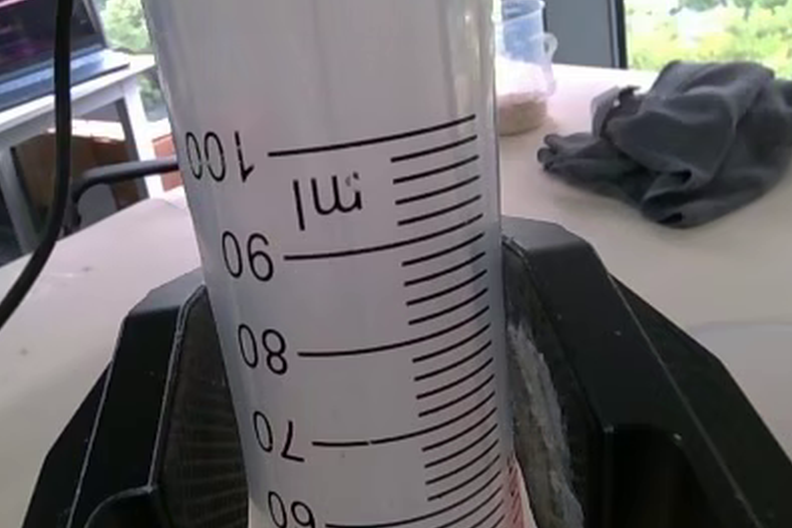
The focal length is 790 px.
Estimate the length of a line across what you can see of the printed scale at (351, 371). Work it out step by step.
Actual span ~ 2.9 cm
Edge pixels: (232, 385), (505, 354)
Apparent span = sqrt((505 - 232)**2 + (385 - 354)**2) = 275 px
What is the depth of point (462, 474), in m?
0.085
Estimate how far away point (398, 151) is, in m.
0.073
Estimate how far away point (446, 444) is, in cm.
8.3
